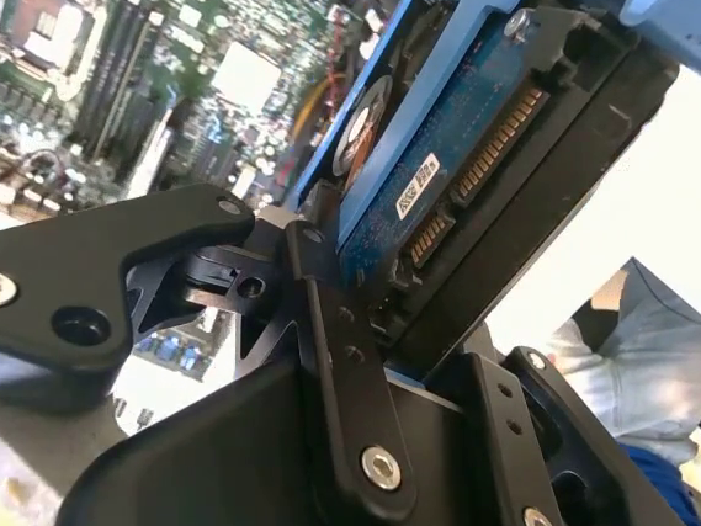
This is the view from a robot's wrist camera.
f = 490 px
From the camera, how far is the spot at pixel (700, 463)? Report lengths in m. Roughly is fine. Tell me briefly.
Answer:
The estimated depth of the spot at pixel (700, 463) from the camera is 1.01 m.
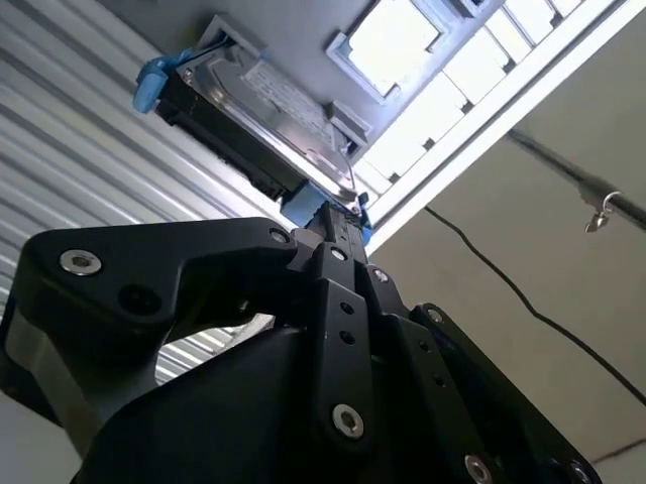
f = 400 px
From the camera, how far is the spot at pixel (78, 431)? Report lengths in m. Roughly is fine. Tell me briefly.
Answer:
The estimated depth of the spot at pixel (78, 431) from the camera is 0.06 m.
